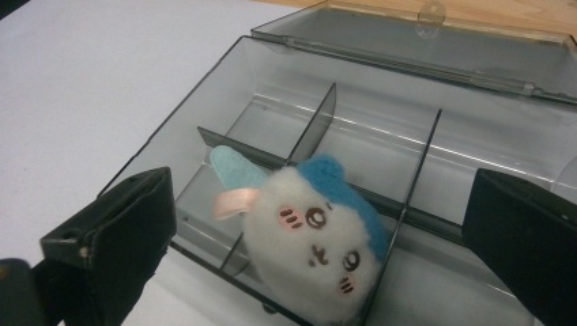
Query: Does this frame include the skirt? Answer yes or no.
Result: no
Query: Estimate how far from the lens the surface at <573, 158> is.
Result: Its depth is about 13.2cm.
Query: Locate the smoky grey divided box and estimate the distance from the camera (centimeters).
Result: <204, 95>, 16.7cm
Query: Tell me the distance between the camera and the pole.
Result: I don't see the pole anywhere in the frame.
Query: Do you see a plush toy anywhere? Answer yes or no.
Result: yes
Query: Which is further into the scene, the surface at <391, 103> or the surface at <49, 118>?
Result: I think the surface at <49, 118>.
